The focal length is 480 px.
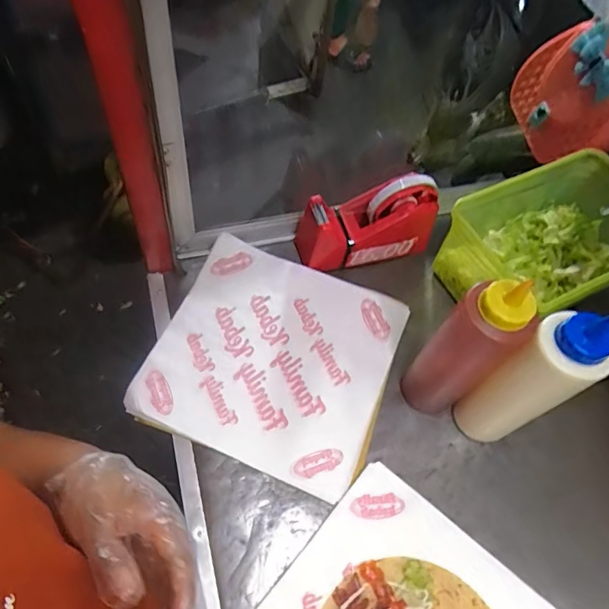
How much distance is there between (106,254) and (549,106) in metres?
1.497

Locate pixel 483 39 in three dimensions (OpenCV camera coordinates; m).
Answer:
(0.707, -1.052, 2.224)

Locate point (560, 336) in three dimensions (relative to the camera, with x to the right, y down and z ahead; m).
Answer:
(0.194, 0.028, 0.397)

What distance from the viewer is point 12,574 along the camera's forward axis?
0.231 metres

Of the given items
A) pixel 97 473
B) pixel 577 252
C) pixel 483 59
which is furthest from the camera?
pixel 483 59

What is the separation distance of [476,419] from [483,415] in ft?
0.042

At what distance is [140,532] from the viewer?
1.034 ft

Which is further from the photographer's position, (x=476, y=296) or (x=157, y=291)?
(x=157, y=291)

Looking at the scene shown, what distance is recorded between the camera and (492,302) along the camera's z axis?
1.319 ft

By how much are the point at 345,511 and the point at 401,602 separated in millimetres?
92

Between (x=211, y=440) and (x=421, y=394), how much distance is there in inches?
9.21

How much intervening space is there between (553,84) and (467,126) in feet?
4.158

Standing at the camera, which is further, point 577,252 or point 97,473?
point 577,252

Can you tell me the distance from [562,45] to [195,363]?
837mm

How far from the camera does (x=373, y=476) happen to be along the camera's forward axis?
0.487 meters

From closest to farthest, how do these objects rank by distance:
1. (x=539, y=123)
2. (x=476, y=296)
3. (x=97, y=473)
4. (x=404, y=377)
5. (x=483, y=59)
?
(x=97, y=473), (x=476, y=296), (x=404, y=377), (x=539, y=123), (x=483, y=59)

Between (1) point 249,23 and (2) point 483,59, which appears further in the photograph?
(2) point 483,59

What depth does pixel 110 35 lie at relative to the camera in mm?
608

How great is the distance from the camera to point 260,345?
0.560 metres

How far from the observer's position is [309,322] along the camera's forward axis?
1.915ft

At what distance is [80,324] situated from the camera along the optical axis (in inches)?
68.17

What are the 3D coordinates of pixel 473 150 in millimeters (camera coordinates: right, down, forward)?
(576, -523, 1860)

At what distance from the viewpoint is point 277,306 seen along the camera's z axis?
1.936ft
